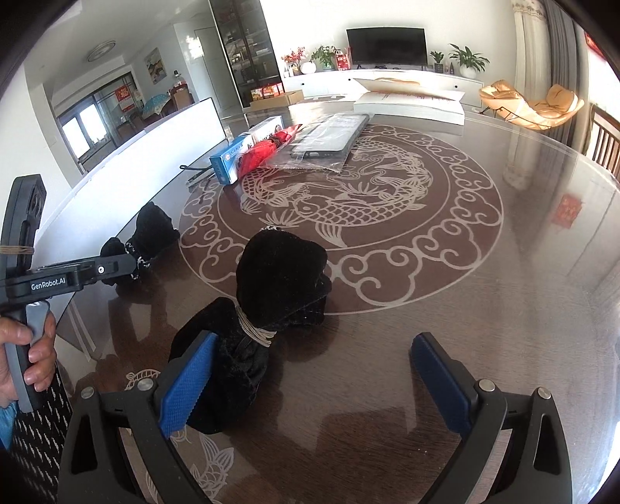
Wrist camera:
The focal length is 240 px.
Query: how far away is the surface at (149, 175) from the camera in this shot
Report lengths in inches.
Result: around 12.0 in
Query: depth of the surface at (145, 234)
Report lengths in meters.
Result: around 0.185 m
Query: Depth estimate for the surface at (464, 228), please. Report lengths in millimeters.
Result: around 160 mm
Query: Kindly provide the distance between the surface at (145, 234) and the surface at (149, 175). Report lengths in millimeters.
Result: around 200 mm
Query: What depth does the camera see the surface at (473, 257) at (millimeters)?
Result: around 142 mm
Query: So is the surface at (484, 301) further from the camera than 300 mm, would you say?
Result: nope
